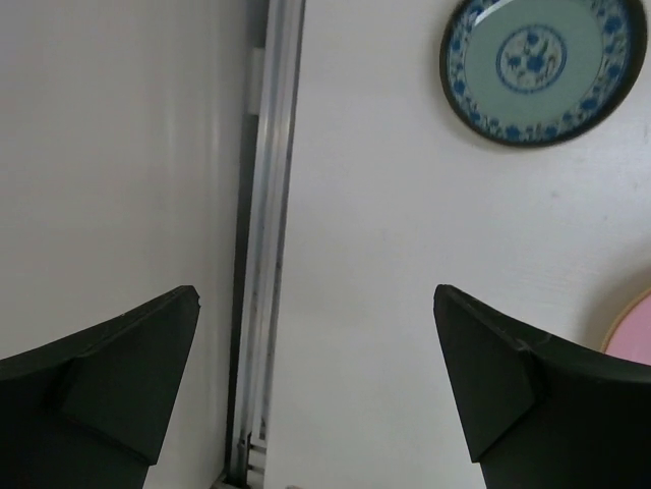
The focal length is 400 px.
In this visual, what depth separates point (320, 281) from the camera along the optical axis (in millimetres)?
418

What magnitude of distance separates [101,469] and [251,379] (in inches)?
15.93

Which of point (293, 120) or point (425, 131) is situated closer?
point (425, 131)

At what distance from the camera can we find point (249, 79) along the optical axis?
0.42 metres

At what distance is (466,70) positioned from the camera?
34.1cm

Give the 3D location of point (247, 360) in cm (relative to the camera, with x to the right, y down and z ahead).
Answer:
(-9.6, 13.1, 47.5)

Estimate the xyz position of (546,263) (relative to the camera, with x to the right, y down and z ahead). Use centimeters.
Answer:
(19.5, 1.2, 35.4)

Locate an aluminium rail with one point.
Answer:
[265,204]

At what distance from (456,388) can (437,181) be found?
10.75 inches

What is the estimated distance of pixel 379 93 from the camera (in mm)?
371

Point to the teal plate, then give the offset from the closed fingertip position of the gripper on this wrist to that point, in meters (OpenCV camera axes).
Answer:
(545, 66), offset (0.185, -0.167, 0.175)

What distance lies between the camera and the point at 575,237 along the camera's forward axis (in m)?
0.34

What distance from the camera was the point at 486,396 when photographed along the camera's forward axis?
0.10 metres

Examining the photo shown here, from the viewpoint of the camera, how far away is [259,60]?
16.08 inches

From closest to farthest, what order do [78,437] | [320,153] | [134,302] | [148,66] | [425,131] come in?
[78,437]
[148,66]
[134,302]
[425,131]
[320,153]

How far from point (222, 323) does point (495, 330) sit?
0.43m

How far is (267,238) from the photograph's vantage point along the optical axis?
43.5 centimetres

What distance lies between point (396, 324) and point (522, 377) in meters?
0.33
